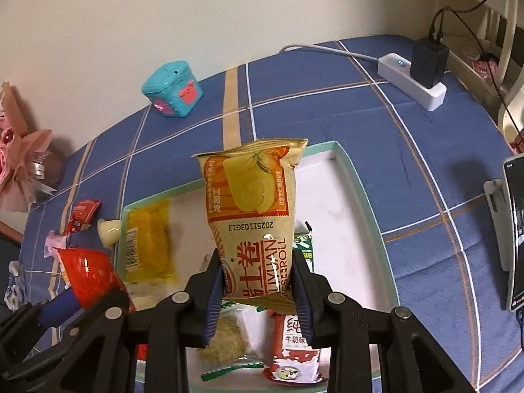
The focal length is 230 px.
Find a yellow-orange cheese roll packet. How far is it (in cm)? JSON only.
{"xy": [250, 186], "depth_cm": 10.6}
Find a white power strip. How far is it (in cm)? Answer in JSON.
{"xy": [393, 67], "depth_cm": 25.7}
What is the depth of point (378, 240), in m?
0.17
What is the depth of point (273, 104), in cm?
31.9
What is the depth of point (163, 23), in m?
0.31
